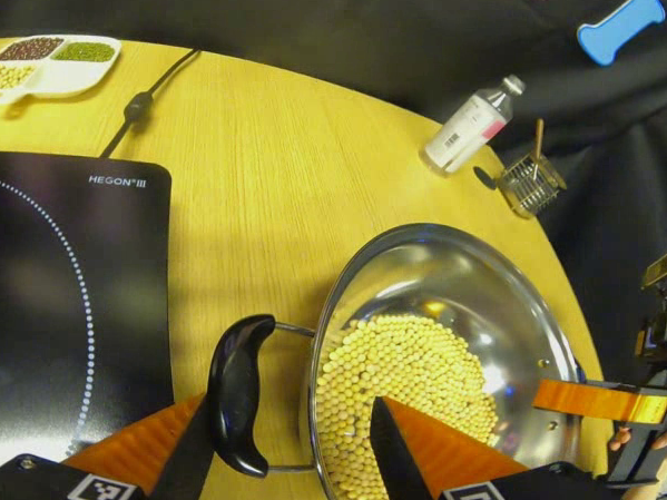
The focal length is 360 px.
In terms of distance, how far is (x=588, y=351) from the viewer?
1.493ft

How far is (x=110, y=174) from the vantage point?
16.5 centimetres

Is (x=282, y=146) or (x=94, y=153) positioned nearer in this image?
(x=94, y=153)

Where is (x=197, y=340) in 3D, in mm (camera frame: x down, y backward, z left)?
(59, -187, 77)

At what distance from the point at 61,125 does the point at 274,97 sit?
9.66 inches

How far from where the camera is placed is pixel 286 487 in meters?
0.158

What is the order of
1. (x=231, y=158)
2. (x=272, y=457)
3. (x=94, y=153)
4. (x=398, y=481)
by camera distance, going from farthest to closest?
(x=231, y=158) > (x=94, y=153) > (x=272, y=457) > (x=398, y=481)

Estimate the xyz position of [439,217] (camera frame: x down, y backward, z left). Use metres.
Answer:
(-0.043, -0.404, -0.125)

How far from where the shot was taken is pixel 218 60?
385 mm

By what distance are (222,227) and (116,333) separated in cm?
12.9

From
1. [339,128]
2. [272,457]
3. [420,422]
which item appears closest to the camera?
[420,422]

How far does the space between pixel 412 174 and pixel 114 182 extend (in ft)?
1.153

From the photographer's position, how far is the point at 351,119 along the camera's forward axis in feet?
1.438

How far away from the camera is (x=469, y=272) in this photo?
0.870 feet

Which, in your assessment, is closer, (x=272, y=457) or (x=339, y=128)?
(x=272, y=457)

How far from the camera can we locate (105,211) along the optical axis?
153 mm

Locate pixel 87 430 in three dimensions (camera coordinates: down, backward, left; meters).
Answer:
(0.081, -0.097, 0.095)

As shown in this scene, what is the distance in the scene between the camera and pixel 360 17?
37.9 cm

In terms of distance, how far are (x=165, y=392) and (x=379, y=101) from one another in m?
0.545

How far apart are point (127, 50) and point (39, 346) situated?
1.325ft

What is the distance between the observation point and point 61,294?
121 millimetres

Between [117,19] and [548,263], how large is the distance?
76.9 centimetres

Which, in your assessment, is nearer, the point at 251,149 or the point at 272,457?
the point at 272,457
